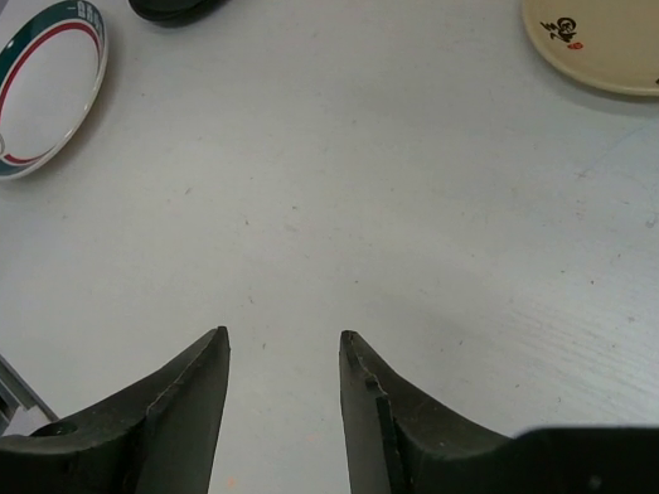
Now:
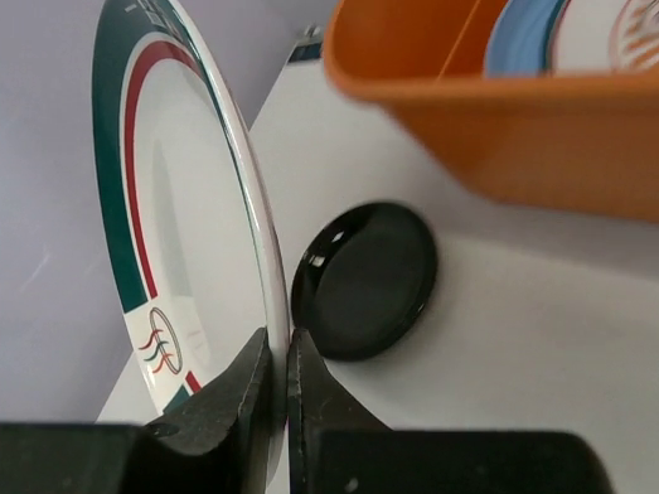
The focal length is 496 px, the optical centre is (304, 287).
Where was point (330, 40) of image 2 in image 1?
out of view
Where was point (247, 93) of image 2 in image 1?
out of view
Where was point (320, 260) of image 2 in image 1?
out of view
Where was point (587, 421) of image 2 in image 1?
[365, 17]
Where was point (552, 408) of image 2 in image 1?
[341, 16]
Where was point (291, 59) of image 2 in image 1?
out of view
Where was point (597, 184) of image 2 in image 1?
out of view
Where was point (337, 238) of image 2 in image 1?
out of view
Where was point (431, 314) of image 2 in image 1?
out of view
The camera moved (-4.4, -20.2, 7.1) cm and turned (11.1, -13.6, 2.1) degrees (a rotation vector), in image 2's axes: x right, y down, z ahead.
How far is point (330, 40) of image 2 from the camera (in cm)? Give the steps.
In image 1: out of view, so can't triangulate
Depth by eye ~ 31.2 cm
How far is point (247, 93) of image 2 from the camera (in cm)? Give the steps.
In image 1: out of view, so can't triangulate
Depth by eye ~ 71.8 cm
